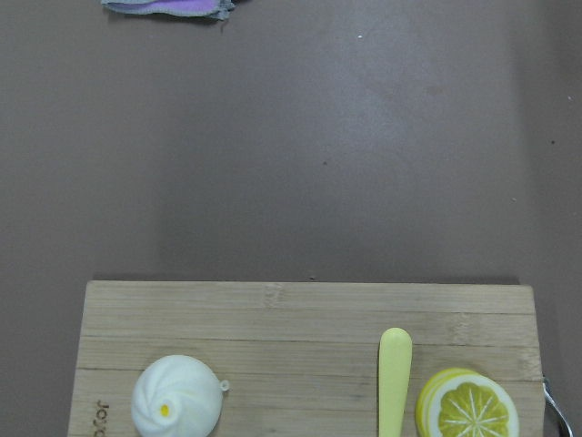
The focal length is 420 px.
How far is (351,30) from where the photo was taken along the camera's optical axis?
37.7 cm

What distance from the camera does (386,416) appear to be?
281 mm

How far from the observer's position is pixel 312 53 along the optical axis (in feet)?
1.23

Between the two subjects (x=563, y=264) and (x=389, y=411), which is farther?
(x=563, y=264)

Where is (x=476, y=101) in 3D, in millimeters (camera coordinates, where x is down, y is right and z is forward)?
(-97, 155, 354)

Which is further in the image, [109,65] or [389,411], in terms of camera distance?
[109,65]

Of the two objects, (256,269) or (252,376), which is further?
(256,269)

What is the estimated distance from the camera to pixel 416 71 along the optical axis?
0.36 meters

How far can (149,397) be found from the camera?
0.868 feet

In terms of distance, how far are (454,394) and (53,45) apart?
17.54 inches

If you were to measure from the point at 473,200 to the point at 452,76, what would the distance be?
111 millimetres

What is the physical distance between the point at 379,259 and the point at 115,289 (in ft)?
0.67

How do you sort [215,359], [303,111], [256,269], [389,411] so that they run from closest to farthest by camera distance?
1. [389,411]
2. [215,359]
3. [256,269]
4. [303,111]

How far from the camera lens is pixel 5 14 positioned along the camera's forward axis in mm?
403

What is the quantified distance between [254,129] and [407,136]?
0.13 metres

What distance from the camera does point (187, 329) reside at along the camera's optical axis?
308mm

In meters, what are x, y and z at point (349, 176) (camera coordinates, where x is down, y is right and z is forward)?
(-0.034, 0.047, 0.346)

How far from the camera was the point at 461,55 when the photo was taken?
1.198ft

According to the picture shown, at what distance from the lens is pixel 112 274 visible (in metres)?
0.34

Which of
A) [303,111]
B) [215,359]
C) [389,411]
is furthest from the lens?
[303,111]

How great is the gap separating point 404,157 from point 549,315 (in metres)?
0.16

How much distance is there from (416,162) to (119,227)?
25.0 cm

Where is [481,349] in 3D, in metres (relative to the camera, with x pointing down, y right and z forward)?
(0.092, 0.132, 0.292)
